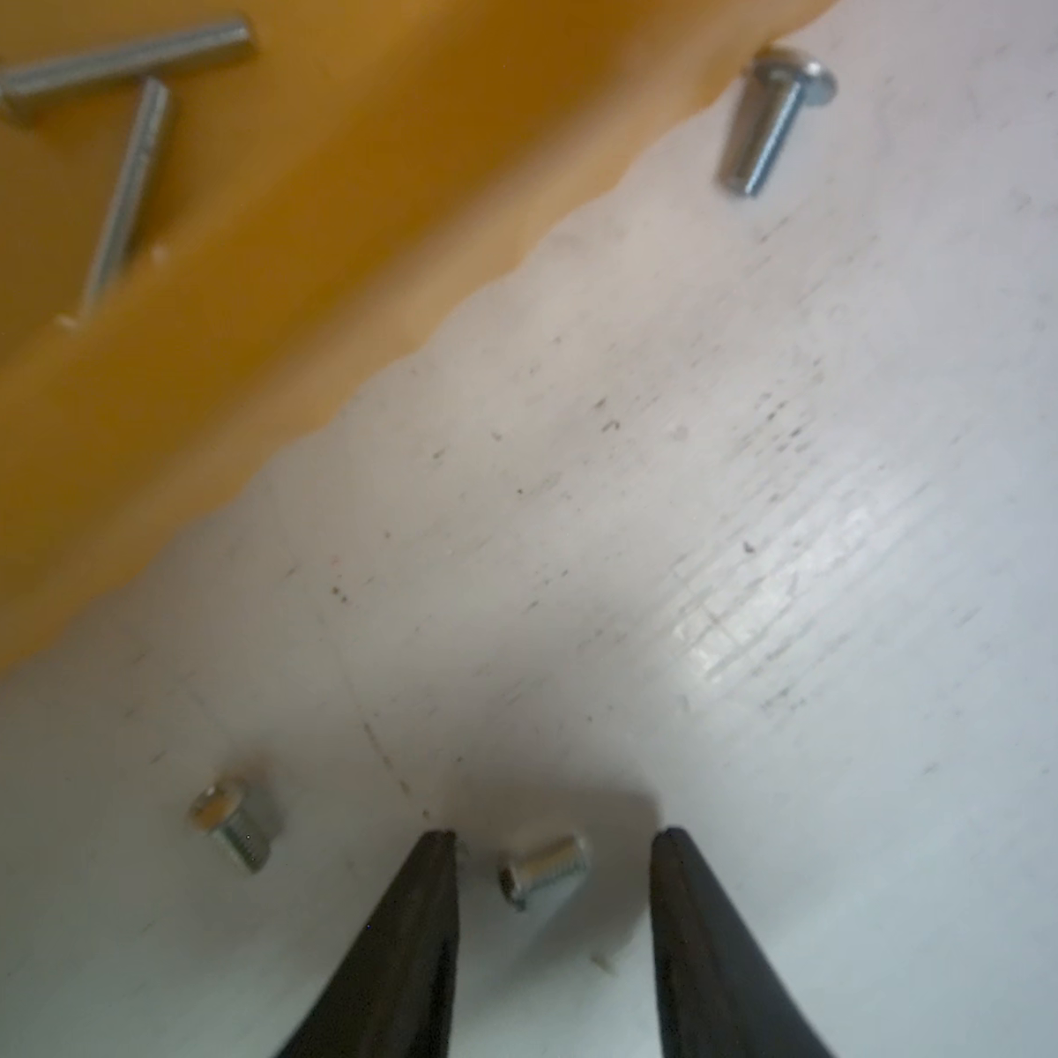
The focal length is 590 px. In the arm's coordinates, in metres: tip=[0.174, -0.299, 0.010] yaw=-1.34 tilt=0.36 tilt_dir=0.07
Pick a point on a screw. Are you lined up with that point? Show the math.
Screw: at (26, 85)
Spot straight below the gripper: (561, 854)
Offset right in the image ≈ -0.068 m
Offset up in the image ≈ 0.104 m
Image right, in the arm's axes = (cos(yaw), sin(yaw)) = (cos(-1.34), sin(-1.34)) = (0.229, -0.973)
Image up, in the arm's axes = (-sin(yaw), cos(yaw)) = (0.973, 0.229)
Move = offset right × image right + offset up × image up = -0.068 × (0.229, -0.973) + 0.104 × (0.973, 0.229) = (0.086, 0.090) m
New position = tip + move = (0.174, -0.299) + (0.086, 0.090) = (0.260, -0.209) m
Length of the move = √(0.086² + 0.090²) = 0.124 m
Lined up (within 0.02 m)? 0.124 ≥ 0.02, so no
